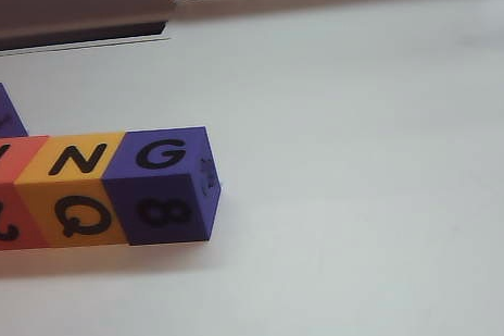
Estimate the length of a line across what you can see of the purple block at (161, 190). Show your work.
Physical size ≈ 6.8 cm
Edge pixels: (157, 131), (165, 242)
Size in the image = √((165 − 157)² + (242 − 131)²) = 111 px
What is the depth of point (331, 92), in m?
0.431
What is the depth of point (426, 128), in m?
0.370
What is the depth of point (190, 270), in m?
0.281
